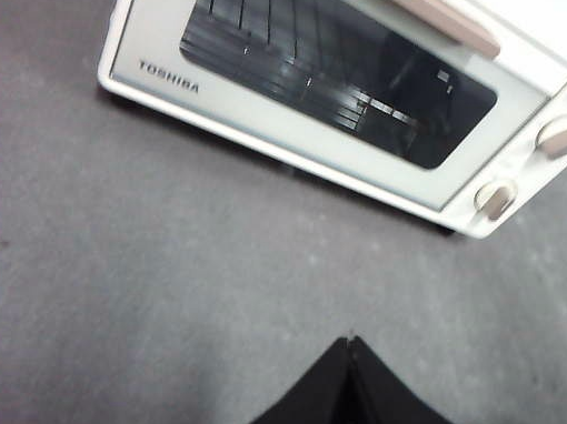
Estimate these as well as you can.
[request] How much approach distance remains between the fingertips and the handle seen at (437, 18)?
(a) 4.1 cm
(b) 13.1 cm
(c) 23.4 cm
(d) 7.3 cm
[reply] c
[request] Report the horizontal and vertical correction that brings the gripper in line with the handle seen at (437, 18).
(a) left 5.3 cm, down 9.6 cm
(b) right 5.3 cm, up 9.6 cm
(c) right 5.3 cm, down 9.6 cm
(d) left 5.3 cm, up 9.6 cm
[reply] b
